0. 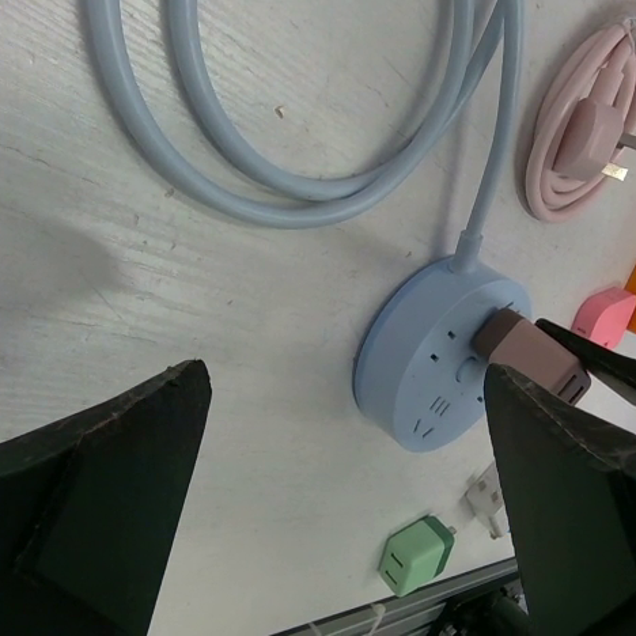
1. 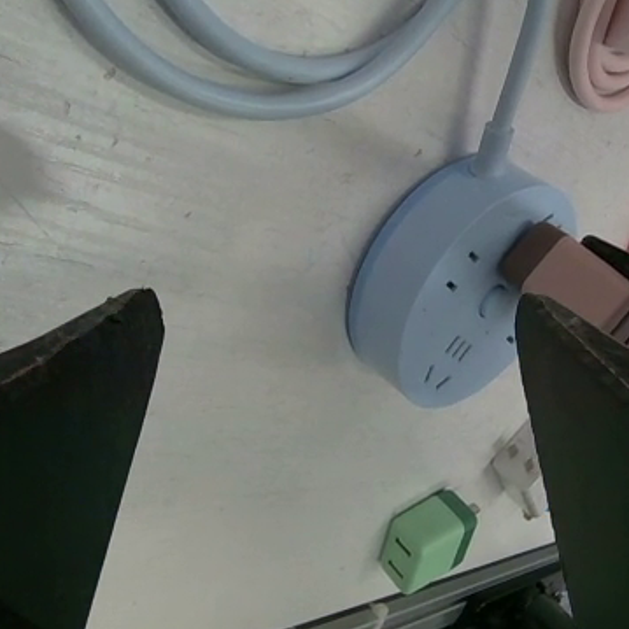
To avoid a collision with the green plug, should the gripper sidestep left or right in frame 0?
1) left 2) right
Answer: 1
